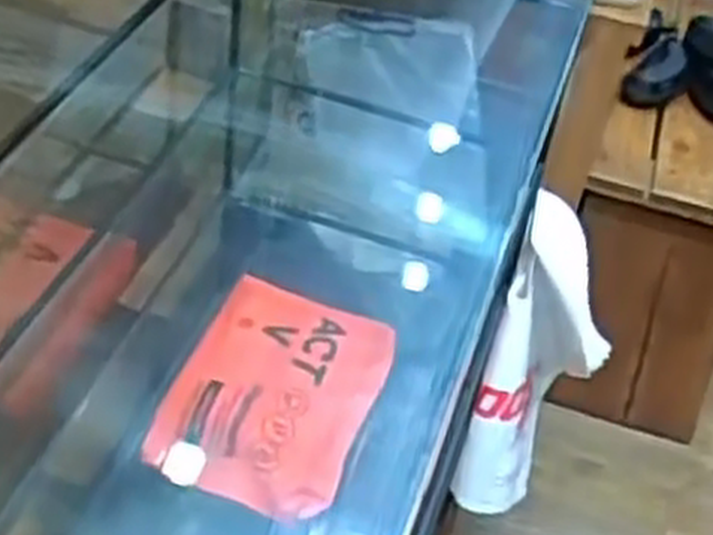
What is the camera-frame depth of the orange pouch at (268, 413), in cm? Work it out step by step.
Edge pixels: (312, 300), (226, 499)
True size across the line of sight ≈ 23.4 cm
Size in pixels = sqrt((312 - 226)^2 + (499 - 300)^2) = 217 px
Focal length ≈ 1110 px
Distance = focal length * true size / size in pixels = 1110 * 23.4 / 217 = 119.7 cm
